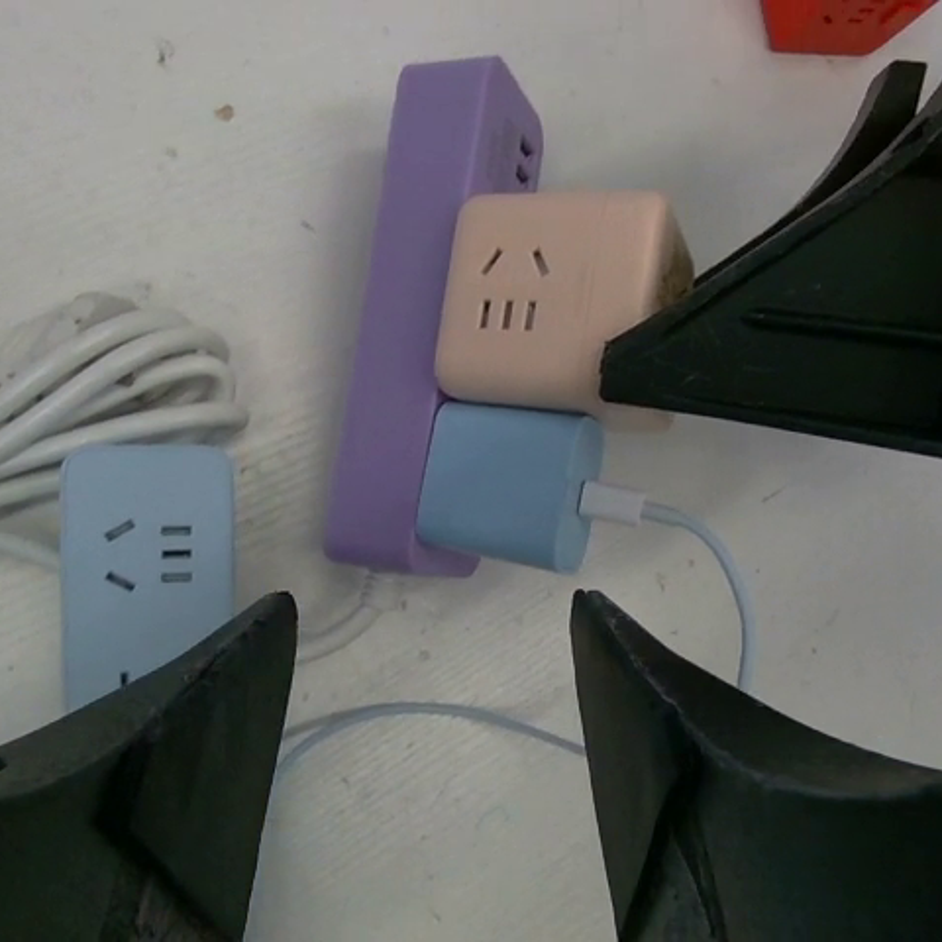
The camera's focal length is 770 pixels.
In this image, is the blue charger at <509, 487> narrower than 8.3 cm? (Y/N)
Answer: Y
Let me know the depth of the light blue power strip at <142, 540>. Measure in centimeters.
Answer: 20.5
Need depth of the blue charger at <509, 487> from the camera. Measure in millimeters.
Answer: 203
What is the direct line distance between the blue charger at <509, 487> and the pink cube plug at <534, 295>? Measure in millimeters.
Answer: 50
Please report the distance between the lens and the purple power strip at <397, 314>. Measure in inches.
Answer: 8.8
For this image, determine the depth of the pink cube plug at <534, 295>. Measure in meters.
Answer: 0.198
